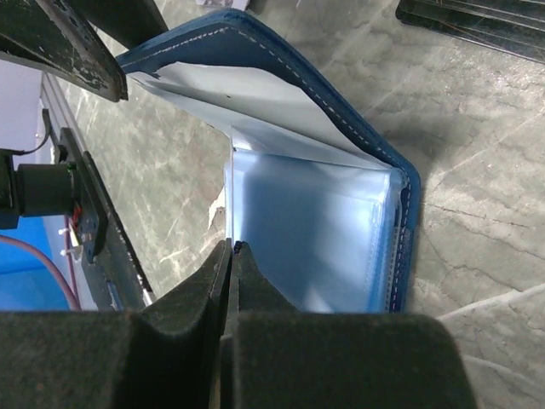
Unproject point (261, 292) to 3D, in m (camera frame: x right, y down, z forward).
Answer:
(-0.003, 0.022, 0.091)

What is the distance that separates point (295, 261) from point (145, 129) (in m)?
0.202

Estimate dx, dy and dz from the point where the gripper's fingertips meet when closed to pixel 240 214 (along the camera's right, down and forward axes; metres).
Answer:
(0.000, -0.013, 0.033)

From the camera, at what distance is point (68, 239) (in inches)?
19.87

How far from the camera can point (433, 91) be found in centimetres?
12.5

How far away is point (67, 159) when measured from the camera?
0.460 meters

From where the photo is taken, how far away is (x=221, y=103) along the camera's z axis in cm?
13.4

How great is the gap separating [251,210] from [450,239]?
0.086m

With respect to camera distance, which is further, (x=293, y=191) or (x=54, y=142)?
(x=54, y=142)

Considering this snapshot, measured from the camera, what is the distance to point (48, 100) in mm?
585

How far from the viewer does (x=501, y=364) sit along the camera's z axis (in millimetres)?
114

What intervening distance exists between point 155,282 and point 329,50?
226mm

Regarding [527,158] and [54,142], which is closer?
[527,158]

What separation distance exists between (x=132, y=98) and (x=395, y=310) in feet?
0.923

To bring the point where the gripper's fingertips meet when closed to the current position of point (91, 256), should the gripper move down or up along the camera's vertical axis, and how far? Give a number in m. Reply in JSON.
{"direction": "down", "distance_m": 0.040}

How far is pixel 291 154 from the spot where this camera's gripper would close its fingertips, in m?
0.045

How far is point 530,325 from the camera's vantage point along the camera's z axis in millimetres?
108

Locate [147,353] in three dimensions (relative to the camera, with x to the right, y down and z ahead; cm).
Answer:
(-1.3, 1.5, 3.8)

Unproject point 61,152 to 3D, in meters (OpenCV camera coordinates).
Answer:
(-0.272, -0.068, 0.457)

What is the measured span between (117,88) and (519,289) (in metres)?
0.139

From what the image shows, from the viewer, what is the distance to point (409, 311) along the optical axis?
0.441 ft

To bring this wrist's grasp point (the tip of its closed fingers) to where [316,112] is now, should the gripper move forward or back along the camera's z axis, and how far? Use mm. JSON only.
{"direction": "back", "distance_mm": 40}

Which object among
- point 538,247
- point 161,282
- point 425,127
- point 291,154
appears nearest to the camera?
point 538,247

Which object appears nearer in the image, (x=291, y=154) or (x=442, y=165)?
(x=442, y=165)

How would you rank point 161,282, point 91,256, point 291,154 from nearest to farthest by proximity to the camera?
point 291,154 → point 161,282 → point 91,256

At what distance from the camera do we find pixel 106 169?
379 millimetres
